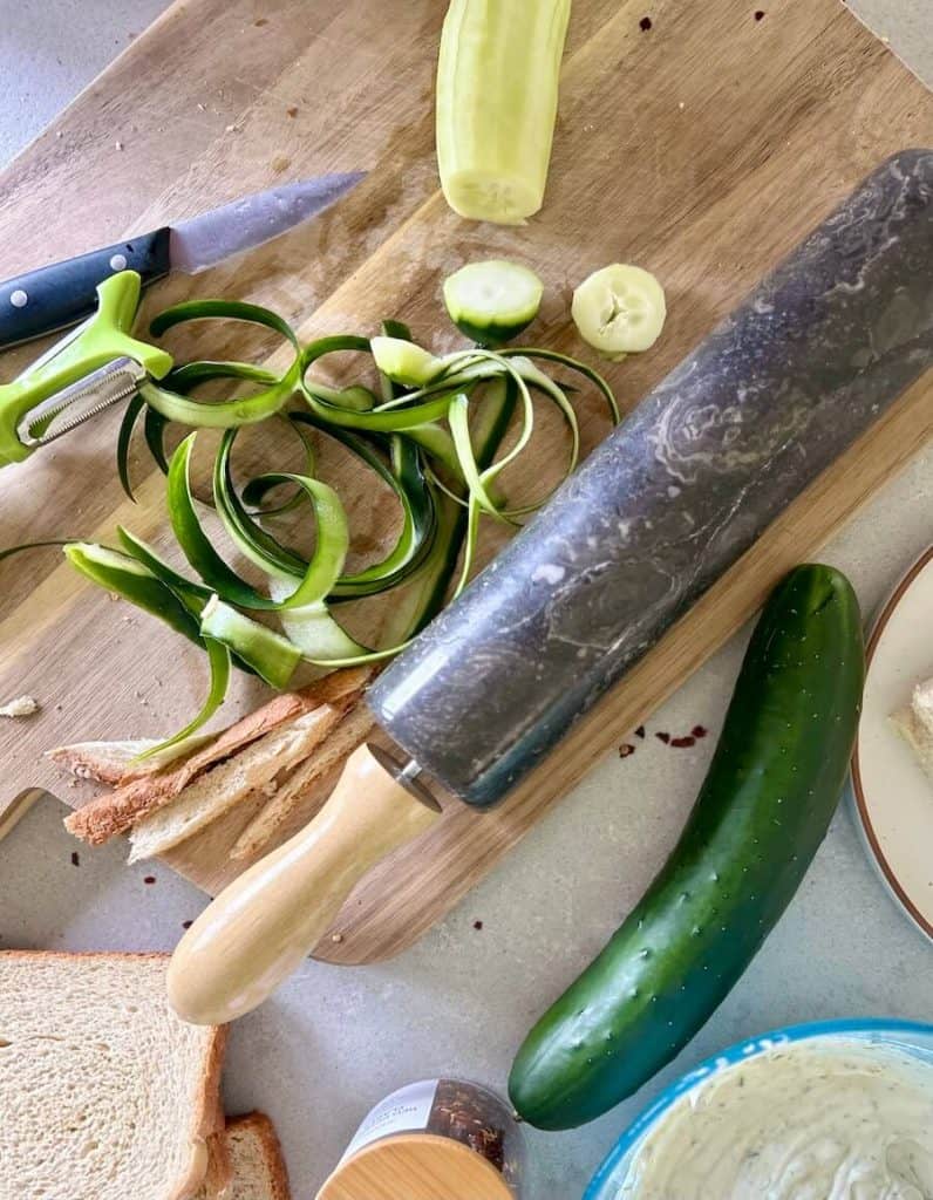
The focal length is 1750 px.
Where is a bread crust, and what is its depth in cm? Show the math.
Location: (222, 748)
Opposite edges: (69, 832), (365, 668)
Apparent span = sqrt((365 - 69)^2 + (832 - 668)^2) = 338 px
Physical span: about 12.1 cm
Depth = focal length * physical span / apparent span = 1750 * 12.1 / 338 = 62.6 cm
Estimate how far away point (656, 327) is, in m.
0.626
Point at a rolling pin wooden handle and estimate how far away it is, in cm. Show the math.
Location: (295, 892)
Opposite edges: (178, 1014), (403, 777)
Apparent span = sqrt((403 - 178)^2 + (1014 - 777)^2) = 327 px
Physical span: about 10.7 cm
Depth = focal length * physical span / apparent span = 1750 * 10.7 / 327 = 57.3 cm
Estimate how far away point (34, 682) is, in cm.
64.7
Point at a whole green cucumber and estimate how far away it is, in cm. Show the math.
Location: (716, 863)
Opposite edges: (567, 1127), (855, 599)
Apparent span = sqrt((855 - 567)^2 + (1127 - 599)^2) = 601 px
Physical span: about 21.3 cm
Depth = focal length * physical span / apparent span = 1750 * 21.3 / 601 = 62.0 cm
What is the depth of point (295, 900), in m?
0.565
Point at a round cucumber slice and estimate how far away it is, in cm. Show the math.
Location: (492, 300)
Opposite edges: (447, 305), (542, 293)
Apparent span = sqrt((542 - 447)^2 + (305 - 293)^2) = 96 px
Physical span: about 3.4 cm
Depth = focal length * physical span / apparent span = 1750 * 3.4 / 96 = 62.0 cm
